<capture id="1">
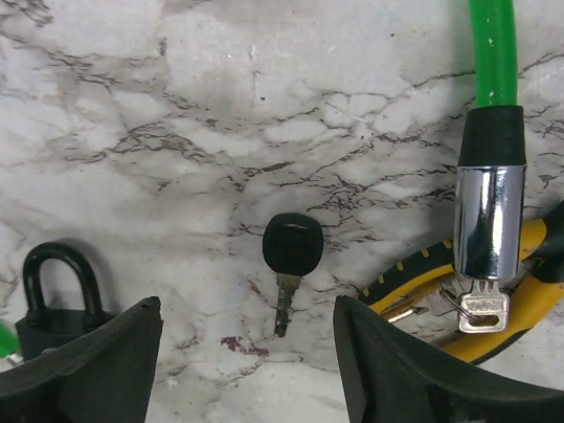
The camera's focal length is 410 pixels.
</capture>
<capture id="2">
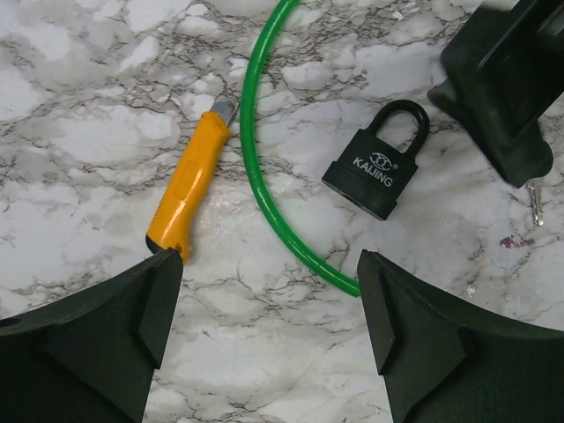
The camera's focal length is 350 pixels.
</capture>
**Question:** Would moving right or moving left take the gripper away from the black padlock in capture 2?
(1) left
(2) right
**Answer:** (1) left

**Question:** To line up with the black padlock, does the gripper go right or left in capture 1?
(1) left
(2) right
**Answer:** (1) left

